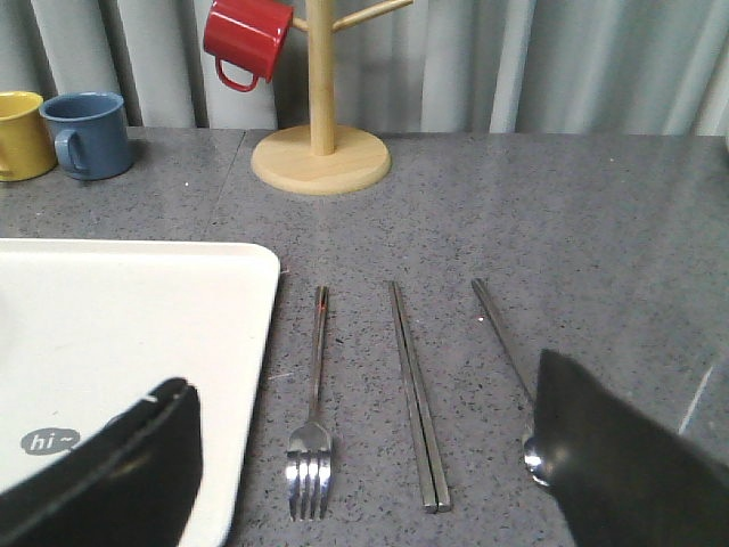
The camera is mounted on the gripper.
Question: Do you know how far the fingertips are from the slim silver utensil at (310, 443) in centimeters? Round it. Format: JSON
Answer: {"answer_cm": 21}

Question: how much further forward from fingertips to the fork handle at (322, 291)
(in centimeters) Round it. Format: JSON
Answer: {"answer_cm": 30}

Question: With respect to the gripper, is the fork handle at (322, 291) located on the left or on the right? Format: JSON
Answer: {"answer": "left"}

